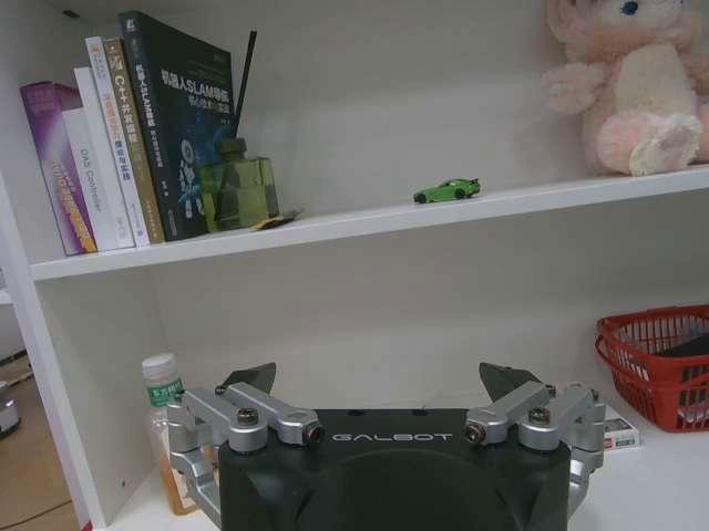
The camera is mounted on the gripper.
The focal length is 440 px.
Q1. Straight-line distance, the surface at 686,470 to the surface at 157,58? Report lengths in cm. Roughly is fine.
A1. about 79 centimetres

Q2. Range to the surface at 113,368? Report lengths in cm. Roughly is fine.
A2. about 61 centimetres

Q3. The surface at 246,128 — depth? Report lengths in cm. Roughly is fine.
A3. about 68 centimetres

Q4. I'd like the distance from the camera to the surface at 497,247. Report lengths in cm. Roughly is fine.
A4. about 70 centimetres

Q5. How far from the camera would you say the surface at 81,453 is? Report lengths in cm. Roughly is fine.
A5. about 53 centimetres

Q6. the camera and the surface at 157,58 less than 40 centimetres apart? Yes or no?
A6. no

